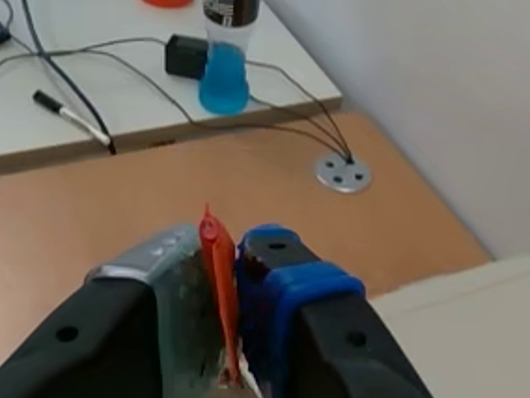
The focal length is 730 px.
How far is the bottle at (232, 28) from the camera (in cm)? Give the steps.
Actual size ≈ 5.6 cm
Opposite edges: (208, 27), (253, 29)
Size in the image = √((253 − 208)² + (29 − 27)²) = 45 px
Distance from the camera = focal length × actual size ÷ size in the image = 730 × 5.6 ÷ 45 = 90.8 cm
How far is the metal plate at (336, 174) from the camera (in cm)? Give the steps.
Actual size ≈ 7.2 cm
Opposite edges: (316, 167), (371, 181)
Size in the image = √((371 − 316)² + (181 − 167)²) = 57 px
Distance from the camera = focal length × actual size ÷ size in the image = 730 × 7.2 ÷ 57 = 92.2 cm
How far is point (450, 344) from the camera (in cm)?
49.1
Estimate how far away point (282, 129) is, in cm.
98.7
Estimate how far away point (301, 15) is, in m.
1.141
